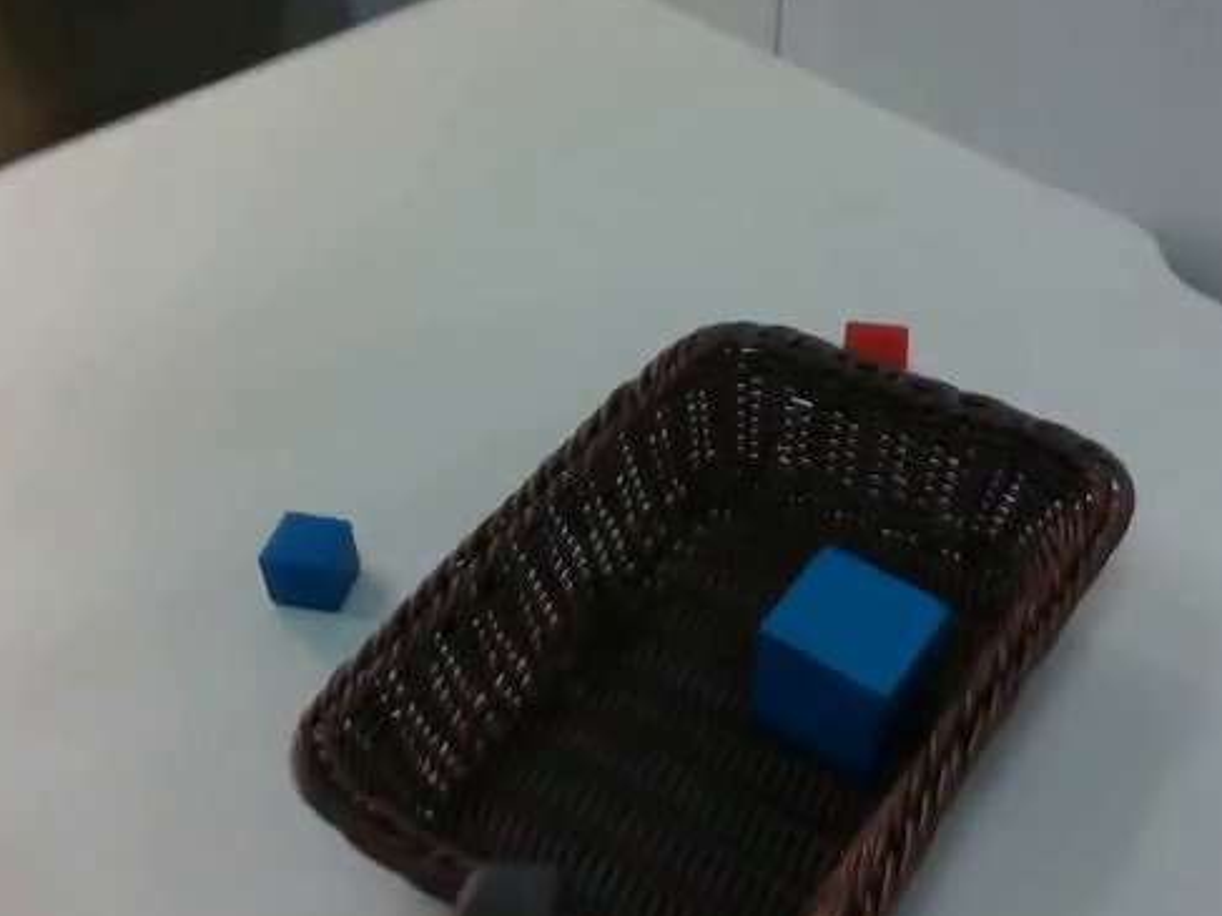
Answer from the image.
**Suppose the image is mirrored across its vertical midline. Is the blue cube at [846, 653] then right or left of centre?**
left

**If this photo were rotated 90 degrees clockwise, would the blue cube at [846, 653] end up nearer the bottom or top?**
bottom

